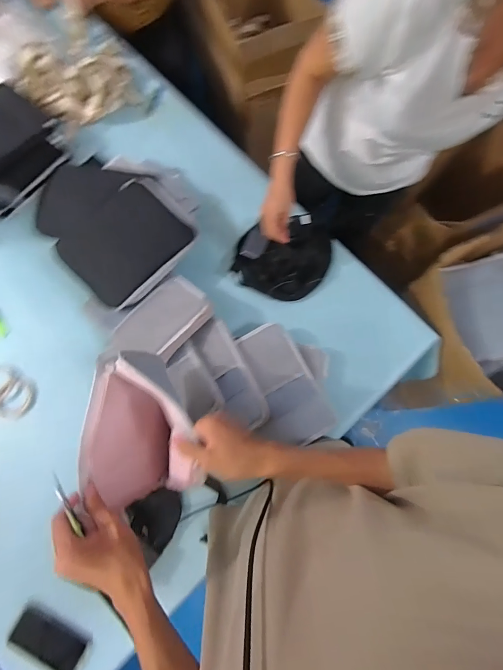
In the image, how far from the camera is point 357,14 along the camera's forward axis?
20.90 inches

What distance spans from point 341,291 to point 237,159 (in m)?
0.568

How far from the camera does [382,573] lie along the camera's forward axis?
0.263 meters

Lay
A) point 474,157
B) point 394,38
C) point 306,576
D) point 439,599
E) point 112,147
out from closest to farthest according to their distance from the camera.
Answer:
point 439,599, point 306,576, point 394,38, point 112,147, point 474,157

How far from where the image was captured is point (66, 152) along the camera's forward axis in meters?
1.029

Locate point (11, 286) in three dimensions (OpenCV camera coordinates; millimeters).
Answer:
(-659, -134, 973)

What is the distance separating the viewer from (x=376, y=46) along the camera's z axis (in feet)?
1.719

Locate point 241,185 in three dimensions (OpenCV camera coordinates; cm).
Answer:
(-2.7, -47.5, 108.8)

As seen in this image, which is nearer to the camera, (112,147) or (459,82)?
(459,82)

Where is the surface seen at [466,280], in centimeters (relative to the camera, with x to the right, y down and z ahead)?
(63.5, -15.7, 95.5)

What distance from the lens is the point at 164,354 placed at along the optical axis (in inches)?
29.77

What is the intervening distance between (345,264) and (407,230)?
0.356 metres

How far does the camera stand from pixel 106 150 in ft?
3.477

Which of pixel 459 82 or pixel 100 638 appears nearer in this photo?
pixel 459 82

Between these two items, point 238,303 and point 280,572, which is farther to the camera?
point 238,303

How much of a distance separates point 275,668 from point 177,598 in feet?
1.823

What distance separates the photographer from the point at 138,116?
1.112m

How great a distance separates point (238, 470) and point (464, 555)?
0.255 meters

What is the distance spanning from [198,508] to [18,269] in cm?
82.4

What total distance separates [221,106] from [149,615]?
1744 mm

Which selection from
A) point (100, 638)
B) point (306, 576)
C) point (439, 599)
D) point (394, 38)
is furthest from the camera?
point (100, 638)

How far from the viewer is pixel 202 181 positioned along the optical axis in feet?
3.599

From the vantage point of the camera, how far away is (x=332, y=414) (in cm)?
73.0
